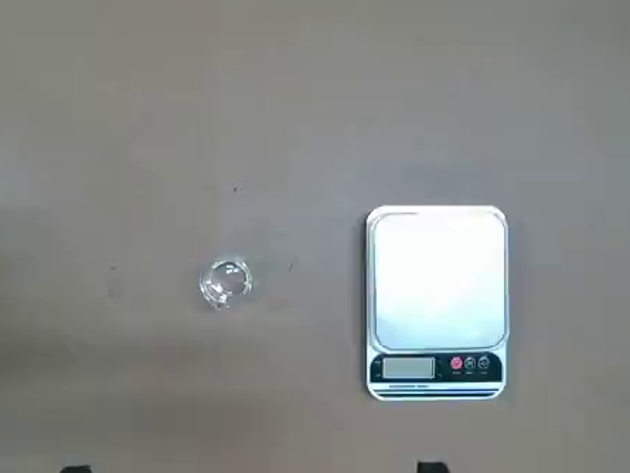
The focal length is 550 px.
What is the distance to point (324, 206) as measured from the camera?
59.1cm

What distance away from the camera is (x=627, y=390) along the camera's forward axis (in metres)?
0.60

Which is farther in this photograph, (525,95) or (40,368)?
(525,95)

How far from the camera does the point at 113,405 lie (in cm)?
56.8

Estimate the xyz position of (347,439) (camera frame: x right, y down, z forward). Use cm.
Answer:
(3.5, 22.0, 58.0)

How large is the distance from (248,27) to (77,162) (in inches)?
9.12

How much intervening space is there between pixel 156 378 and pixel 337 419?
0.20m

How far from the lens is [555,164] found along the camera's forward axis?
60.6cm

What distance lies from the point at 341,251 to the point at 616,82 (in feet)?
1.14

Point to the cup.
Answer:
(224, 283)

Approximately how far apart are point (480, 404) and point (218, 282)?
1.023 feet

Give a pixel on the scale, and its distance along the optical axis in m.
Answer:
(436,300), 0.563 m

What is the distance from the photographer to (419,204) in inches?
23.48

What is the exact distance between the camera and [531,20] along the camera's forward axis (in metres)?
0.61

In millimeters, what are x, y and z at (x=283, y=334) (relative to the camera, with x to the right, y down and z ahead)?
(-34, 106, 582)

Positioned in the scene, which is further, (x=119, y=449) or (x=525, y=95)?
(x=525, y=95)

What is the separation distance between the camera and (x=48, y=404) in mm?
564

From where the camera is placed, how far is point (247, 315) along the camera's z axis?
58.1 centimetres
